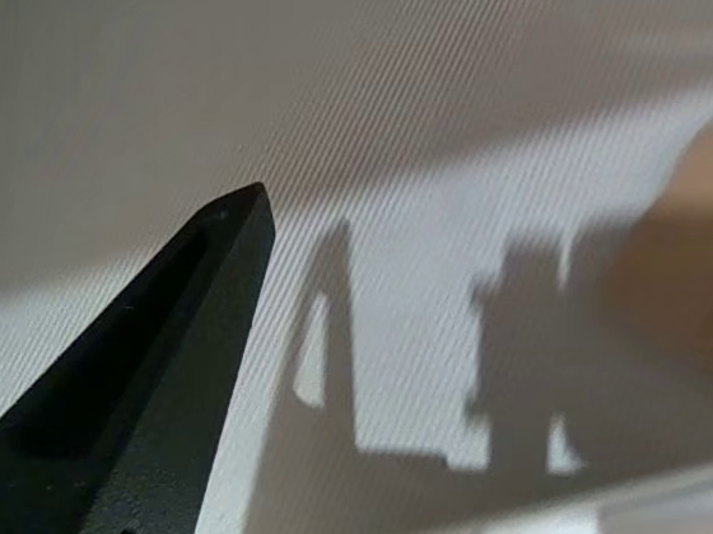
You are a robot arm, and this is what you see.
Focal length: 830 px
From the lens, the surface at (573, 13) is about 19.1 centimeters away.
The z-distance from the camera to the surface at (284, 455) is 17.7 centimeters.
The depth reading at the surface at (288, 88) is 21.0 centimeters.
